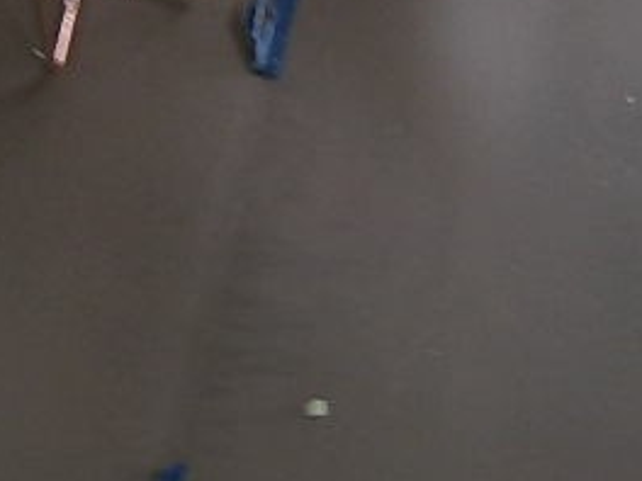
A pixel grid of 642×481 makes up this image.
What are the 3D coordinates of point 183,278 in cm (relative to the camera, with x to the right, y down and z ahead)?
(-4.4, 1.2, 36.5)

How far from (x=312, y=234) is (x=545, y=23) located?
0.125 meters

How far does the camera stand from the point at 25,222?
35.9 centimetres

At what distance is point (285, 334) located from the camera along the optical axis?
14.40 inches

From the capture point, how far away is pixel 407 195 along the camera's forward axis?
0.389 m

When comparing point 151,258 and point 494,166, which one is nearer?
point 151,258

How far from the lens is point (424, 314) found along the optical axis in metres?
0.377

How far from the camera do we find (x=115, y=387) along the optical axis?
349mm

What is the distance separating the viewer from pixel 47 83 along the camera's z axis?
0.374m

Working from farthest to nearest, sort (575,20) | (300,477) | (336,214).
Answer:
(575,20), (336,214), (300,477)

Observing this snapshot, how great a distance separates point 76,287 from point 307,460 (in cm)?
9.1

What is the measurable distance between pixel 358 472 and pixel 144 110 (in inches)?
5.45

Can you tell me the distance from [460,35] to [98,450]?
0.195 m

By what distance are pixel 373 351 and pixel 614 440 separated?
0.280ft

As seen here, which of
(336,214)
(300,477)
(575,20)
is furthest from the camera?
(575,20)

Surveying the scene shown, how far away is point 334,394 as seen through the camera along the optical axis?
0.363m

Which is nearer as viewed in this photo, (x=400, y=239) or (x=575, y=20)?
(x=400, y=239)

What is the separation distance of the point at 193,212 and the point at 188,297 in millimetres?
29

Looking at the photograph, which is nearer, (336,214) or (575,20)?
(336,214)

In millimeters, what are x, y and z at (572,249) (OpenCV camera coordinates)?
(87, 3, 395)

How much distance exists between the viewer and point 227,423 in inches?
13.90

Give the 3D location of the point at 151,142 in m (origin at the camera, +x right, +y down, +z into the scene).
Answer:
(-0.056, -0.033, 0.376)

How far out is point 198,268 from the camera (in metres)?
0.366
